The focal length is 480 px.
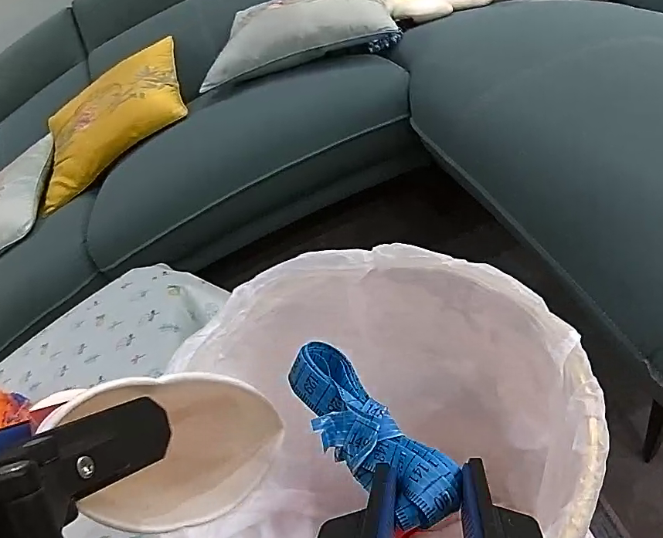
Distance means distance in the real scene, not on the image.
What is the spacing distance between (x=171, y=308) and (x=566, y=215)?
40.4 centimetres

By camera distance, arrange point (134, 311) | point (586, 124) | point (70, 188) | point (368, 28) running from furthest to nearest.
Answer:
point (70, 188), point (368, 28), point (586, 124), point (134, 311)

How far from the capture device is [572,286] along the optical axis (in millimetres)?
460

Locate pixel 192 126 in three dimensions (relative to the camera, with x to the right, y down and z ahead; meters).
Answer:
(-0.298, -0.302, 0.948)

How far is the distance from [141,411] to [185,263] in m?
0.858

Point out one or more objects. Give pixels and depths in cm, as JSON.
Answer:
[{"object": "bundled blue tape measure", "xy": [366, 428], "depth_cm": 12.8}, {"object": "big teal corner sofa", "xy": [621, 135], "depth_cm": 45.1}]

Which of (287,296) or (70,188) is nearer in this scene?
(287,296)

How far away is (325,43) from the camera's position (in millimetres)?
918

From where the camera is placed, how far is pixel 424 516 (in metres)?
0.103

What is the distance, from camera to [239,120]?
0.901 meters

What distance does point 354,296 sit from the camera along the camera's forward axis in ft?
1.072

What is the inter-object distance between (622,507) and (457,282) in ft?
1.619

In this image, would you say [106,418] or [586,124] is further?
[586,124]

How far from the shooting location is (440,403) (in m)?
0.376

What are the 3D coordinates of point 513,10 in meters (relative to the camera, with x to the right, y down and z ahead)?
(0.374, -0.621, 0.940)

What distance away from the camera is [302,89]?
902 mm

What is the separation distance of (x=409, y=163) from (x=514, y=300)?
79.3cm

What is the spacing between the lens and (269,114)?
887mm
